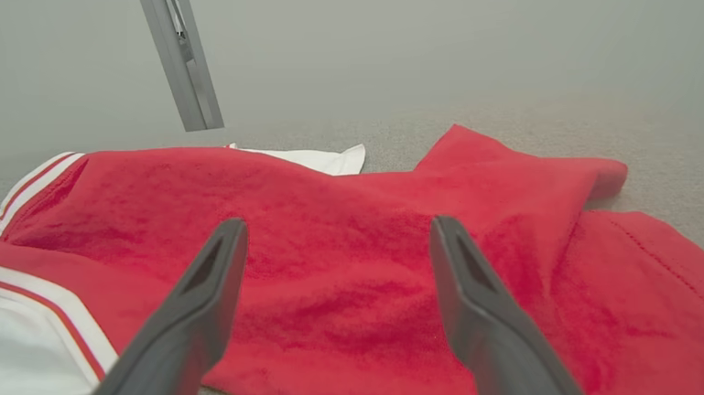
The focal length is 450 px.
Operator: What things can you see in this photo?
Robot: A crumpled piece of red and white clothing, two dark gripper fingers, and a grey metal bar in the background.
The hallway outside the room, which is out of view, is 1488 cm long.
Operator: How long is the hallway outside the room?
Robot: 1488 cm
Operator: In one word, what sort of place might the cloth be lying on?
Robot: Surface
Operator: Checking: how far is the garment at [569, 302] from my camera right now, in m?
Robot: Roughly 0.190 metres.
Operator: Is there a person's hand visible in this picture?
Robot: No, there isn't.
